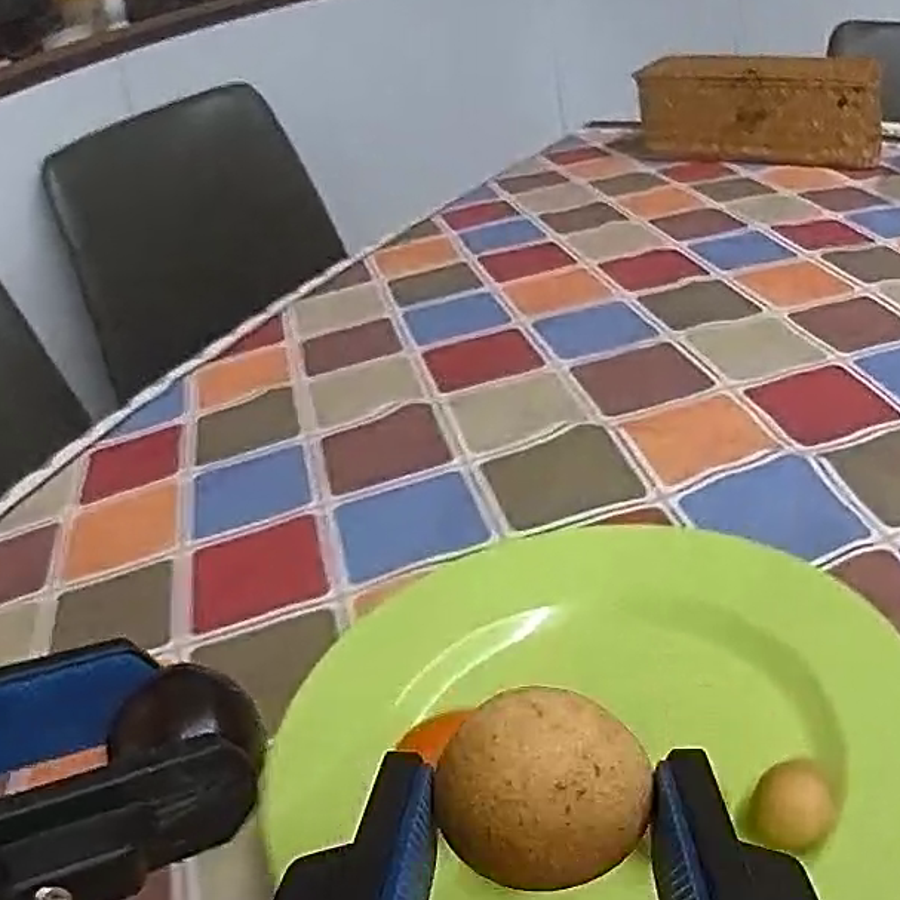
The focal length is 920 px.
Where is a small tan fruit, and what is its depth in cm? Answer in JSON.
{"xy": [789, 804], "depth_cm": 24.9}
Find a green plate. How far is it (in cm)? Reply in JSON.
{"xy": [709, 638], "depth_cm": 33.2}
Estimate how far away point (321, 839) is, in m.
0.27
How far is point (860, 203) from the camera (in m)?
0.74
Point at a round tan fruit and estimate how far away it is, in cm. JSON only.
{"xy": [543, 808], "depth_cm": 10.7}
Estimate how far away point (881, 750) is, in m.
0.27
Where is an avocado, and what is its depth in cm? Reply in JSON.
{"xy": [189, 709], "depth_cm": 13.9}
